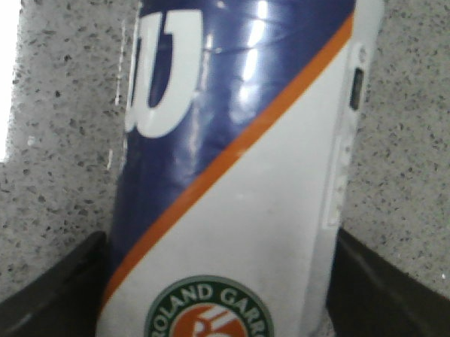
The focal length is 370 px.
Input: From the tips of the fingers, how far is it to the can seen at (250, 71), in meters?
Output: 0.065m
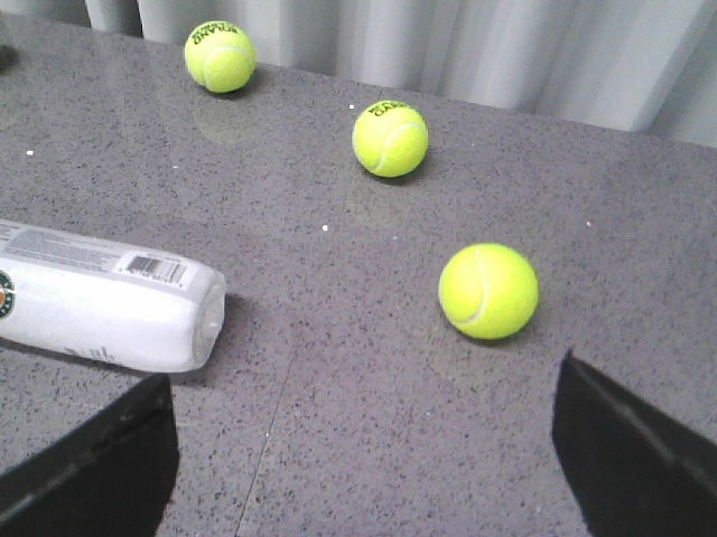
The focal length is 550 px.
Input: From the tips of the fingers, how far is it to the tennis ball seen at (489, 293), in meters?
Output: 0.259m
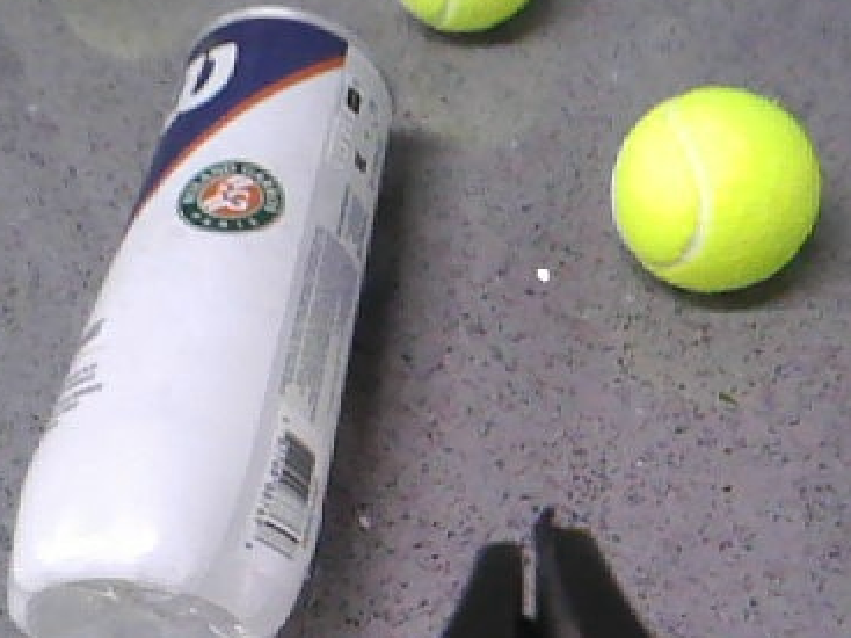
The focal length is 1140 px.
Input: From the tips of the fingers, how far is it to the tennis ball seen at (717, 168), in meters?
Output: 0.252m
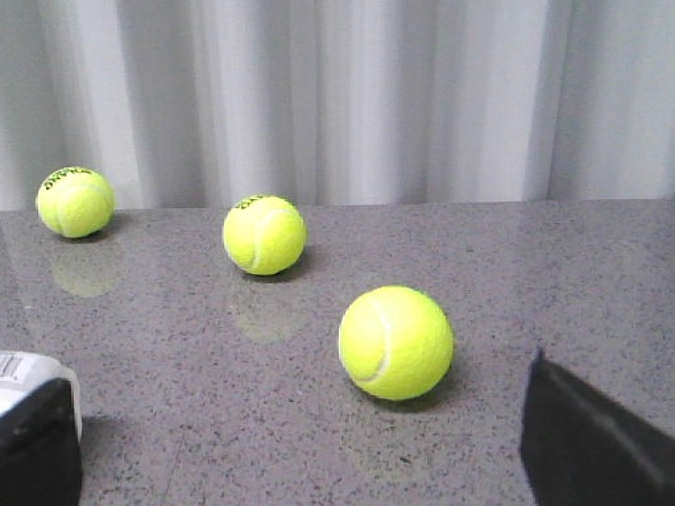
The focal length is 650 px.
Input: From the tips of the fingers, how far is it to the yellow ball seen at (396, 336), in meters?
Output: 0.255m
